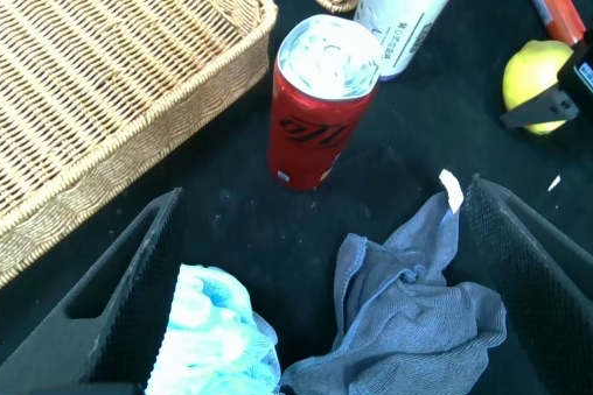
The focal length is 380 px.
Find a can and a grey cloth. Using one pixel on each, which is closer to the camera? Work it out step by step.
Can: at (328, 63), depth ≈ 19.2 cm
Grey cloth: at (421, 326), depth ≈ 26.0 cm
Compare the depths: 19.2 < 26.0
Closer to the camera: can
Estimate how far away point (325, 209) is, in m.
0.322
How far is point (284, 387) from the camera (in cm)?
28.2
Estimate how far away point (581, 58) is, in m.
0.277
